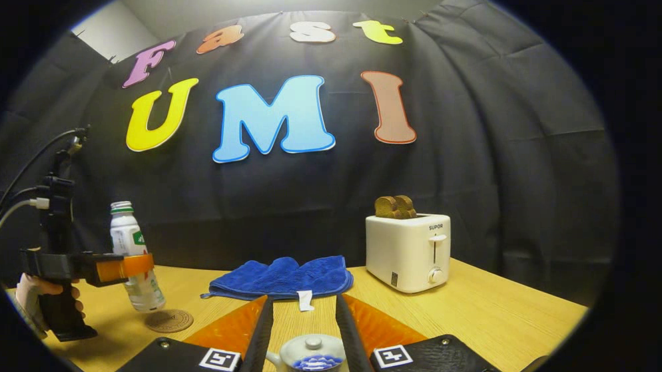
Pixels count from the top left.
The spot at (459, 141) has a depth from the camera of 66 cm.
The camera is separated from the crumpled blue cloth located at (282, 276) by 40 cm.
Of the pair the white toaster located at (409, 251) and the bottle located at (127, 235), the one farther out is the white toaster.
